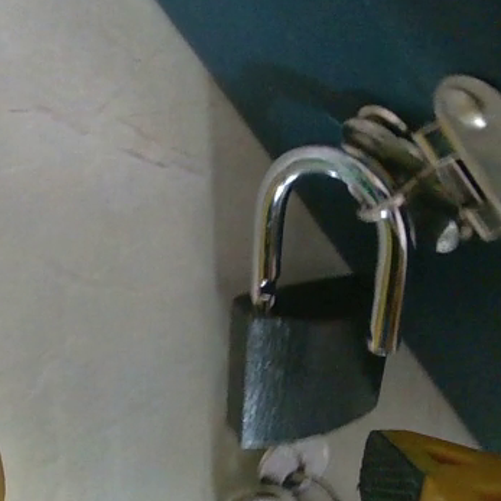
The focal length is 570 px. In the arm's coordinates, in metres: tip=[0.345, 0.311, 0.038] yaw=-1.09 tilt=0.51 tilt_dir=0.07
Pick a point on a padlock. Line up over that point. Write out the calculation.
Padlock: pixel (306, 373)
Spot straight below the gripper: (158, 424)
Offset right in the picture ≈ 0.023 m
Offset up in the picture ≈ 0.013 m
Picture right, in the arm's axes = (cos(yaw), sin(yaw)) = (cos(-1.09), sin(-1.09)) = (0.462, -0.887)
Picture up, in the arm's axes = (-sin(yaw), cos(yaw)) = (0.887, 0.462)
Move = offset right × picture right + offset up × picture up = 0.023 × (0.462, -0.887) + 0.013 × (0.887, 0.462) = (0.022, -0.014) m
New position = tip + move = (0.345, 0.311) + (0.022, -0.014) = (0.367, 0.297) m
Distance to move = √(0.022² + (-0.014)²) = 0.026 m
Lined up already (within 0.02 m)? 0.026 ≥ 0.02, so no
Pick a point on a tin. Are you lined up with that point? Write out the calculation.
Tin: pixel (413, 48)
Spot straight below the gripper: (158, 424)
Offset right in the picture ≈ 0.018 m
Offset up in the picture ≈ 0.056 m
Picture right, in the arm's axes = (cos(yaw), sin(yaw)) = (cos(-1.09), sin(-1.09)) = (0.462, -0.887)
Picture up, in the arm's axes = (-sin(yaw), cos(yaw)) = (0.887, 0.462)
Move = offset right × picture right + offset up × picture up = 0.018 × (0.462, -0.887) + 0.056 × (0.887, 0.462) = (0.058, 0.010) m
New position = tip + move = (0.345, 0.311) + (0.058, 0.010) = (0.403, 0.321) m
Distance to move = √(0.058² + 0.010²) = 0.059 m
Lined up (within 0.02 m)? 0.059 ≥ 0.02, so no
